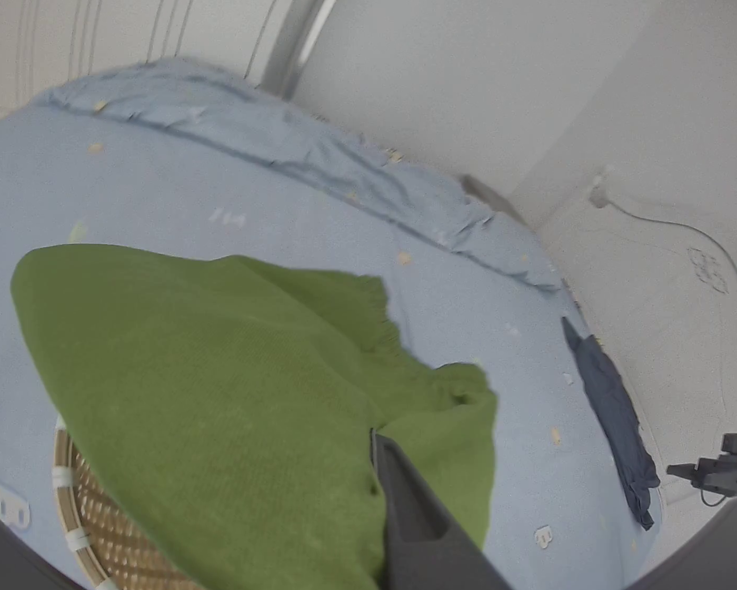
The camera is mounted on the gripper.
What is the range offset of the point at column 555, row 328 behind the point at column 177, row 133?
a: 321 mm
b: 691 mm
-> a
Let me know the depth of the point at column 560, row 202.
a: 2840 mm
b: 1344 mm
-> b
Find the depth of the point at column 527, row 414.
a: 225 mm
b: 424 mm
-> b
Tell me the distance from the viewpoint to the point at column 444, row 109.
a: 1317 mm
b: 325 mm
c: 2650 mm
d: 654 mm
-> a
So how far away from us is the point at column 610, row 329 in this picture?
a: 1375 mm
b: 938 mm
-> b
The point at column 592, row 446 is how far from the camera?
a: 470 mm
b: 285 mm
c: 173 mm
d: 105 mm
-> a
How distant is the point at column 560, row 202 from the point at column 610, row 329?
a: 451 mm
b: 795 mm
-> b
